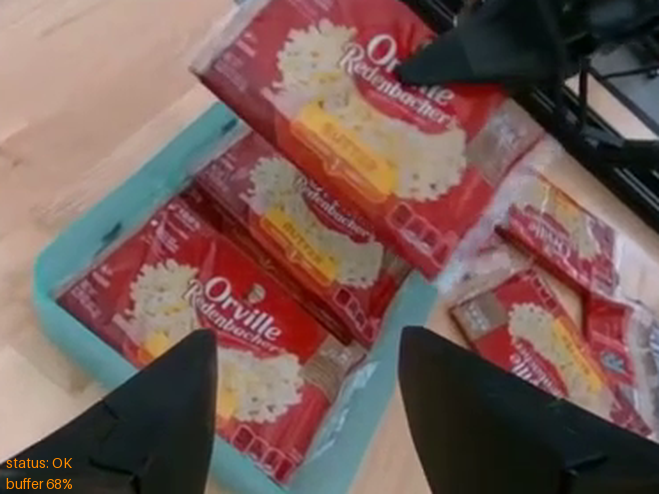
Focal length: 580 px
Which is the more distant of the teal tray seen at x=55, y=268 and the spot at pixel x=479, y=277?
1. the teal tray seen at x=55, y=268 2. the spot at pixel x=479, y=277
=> 2. the spot at pixel x=479, y=277
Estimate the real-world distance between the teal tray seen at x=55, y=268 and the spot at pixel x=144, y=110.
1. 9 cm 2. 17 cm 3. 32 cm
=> 2. 17 cm
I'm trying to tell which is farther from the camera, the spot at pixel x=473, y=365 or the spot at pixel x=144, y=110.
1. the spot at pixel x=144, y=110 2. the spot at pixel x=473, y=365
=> 1. the spot at pixel x=144, y=110
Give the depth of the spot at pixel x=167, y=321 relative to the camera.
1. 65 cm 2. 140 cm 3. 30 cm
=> 3. 30 cm
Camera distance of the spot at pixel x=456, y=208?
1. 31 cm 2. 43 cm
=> 1. 31 cm
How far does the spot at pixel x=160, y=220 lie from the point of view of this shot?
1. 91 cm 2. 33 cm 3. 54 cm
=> 2. 33 cm
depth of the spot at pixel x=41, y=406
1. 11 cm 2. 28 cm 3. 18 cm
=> 2. 28 cm
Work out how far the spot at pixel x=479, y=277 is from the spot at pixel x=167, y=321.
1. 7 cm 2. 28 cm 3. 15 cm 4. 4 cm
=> 2. 28 cm
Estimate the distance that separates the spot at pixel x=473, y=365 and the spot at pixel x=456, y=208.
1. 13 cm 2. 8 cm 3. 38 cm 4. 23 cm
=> 4. 23 cm
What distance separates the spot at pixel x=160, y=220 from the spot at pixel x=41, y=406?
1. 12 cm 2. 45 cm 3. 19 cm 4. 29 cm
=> 1. 12 cm
